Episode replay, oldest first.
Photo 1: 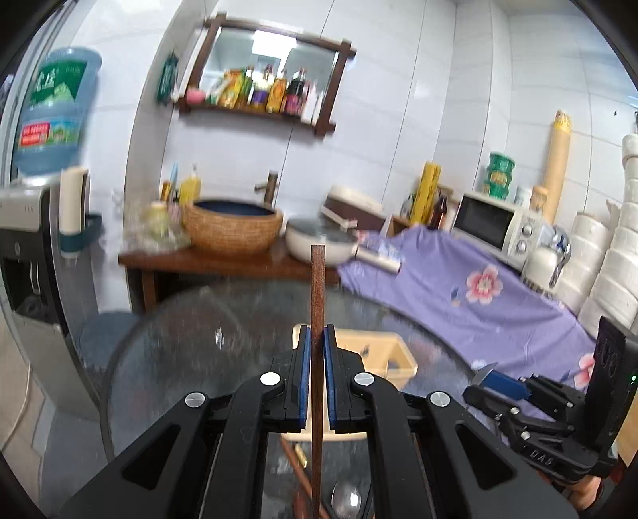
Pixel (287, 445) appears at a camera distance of 0.267 meters.
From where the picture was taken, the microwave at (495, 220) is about 0.853 meters away.
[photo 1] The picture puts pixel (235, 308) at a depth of 0.552 meters.
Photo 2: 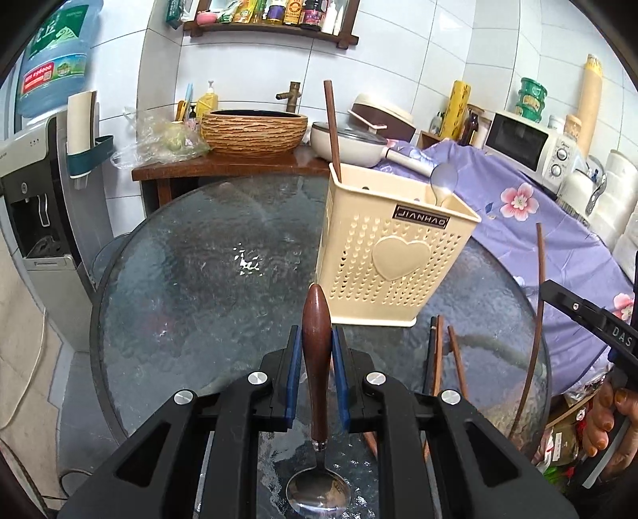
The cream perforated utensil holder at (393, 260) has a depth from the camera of 0.214 meters.
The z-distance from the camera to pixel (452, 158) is 0.921 meters.
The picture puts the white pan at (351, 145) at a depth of 0.715 meters.
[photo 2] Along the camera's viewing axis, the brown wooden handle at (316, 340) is 0.112 meters out.
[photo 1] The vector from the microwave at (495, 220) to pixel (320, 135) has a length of 0.900 meters.
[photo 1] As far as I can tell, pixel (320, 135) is 1.061 meters from the camera.
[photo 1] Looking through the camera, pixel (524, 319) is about 0.587 meters away.
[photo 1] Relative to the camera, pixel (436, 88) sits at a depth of 1.110 meters.
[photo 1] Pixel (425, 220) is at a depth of 1.237 meters.
